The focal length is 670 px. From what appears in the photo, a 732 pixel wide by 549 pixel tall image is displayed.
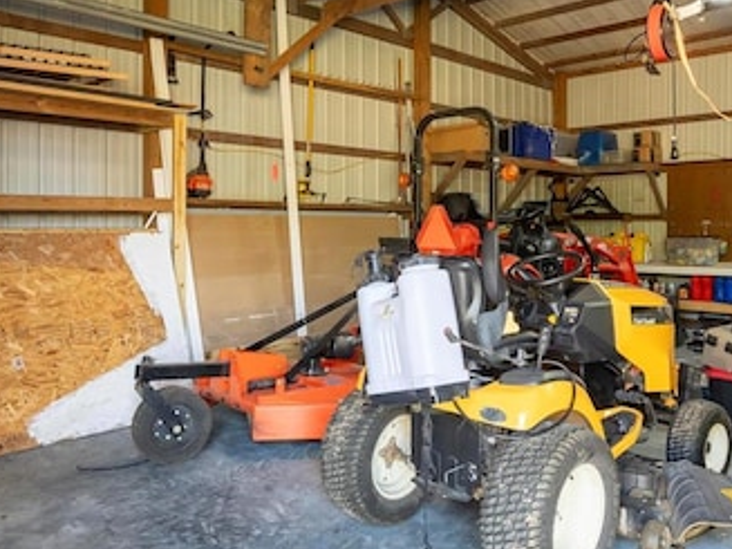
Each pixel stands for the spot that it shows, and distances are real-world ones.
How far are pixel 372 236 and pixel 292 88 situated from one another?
1801mm

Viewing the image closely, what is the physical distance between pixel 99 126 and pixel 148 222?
3.34ft

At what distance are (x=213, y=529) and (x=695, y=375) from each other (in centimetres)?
262

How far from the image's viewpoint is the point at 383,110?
7966mm

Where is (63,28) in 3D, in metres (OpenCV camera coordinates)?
(-2.34, -1.93, 5.29)

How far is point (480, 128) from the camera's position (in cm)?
771

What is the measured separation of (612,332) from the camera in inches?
120

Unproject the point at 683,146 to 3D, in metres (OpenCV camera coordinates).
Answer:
(4.49, -1.80, 9.17)

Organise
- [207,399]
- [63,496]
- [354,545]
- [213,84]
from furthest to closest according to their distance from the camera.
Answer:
[213,84] → [207,399] → [63,496] → [354,545]

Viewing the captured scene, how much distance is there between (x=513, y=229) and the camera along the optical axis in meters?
3.59

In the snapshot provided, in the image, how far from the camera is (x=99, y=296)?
466 centimetres

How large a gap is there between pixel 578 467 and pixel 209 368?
2410mm

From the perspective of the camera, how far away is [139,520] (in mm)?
3197

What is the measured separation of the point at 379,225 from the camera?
299 inches

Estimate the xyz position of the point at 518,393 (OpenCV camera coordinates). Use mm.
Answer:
(561, 432, 2438)

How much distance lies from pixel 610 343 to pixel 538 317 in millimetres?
378

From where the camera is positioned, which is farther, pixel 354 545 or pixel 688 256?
pixel 688 256

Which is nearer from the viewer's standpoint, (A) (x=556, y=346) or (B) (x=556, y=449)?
(B) (x=556, y=449)

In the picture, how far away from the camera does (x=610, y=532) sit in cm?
251

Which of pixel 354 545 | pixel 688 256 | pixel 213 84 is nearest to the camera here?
pixel 354 545

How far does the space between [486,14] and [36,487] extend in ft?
26.2

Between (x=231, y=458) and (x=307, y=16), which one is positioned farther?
(x=307, y=16)

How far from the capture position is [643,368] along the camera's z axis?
127 inches
